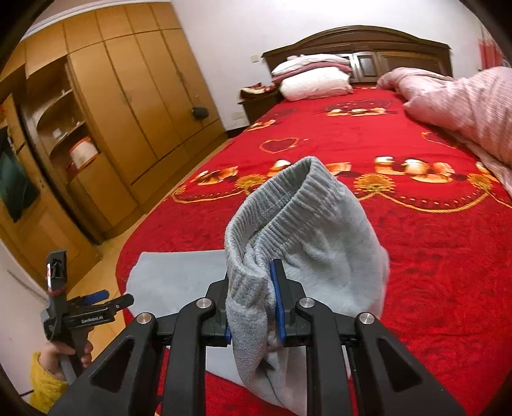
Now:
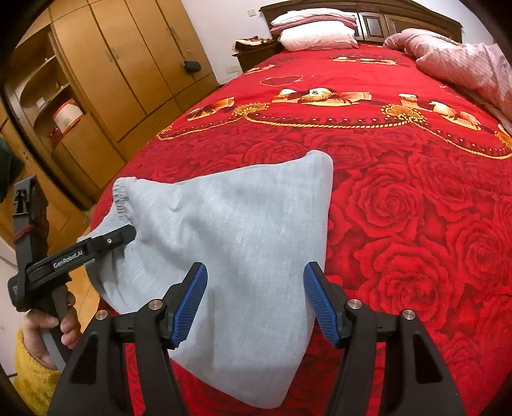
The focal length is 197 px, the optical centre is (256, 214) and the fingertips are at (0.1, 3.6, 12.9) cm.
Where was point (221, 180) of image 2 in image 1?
[225, 258]
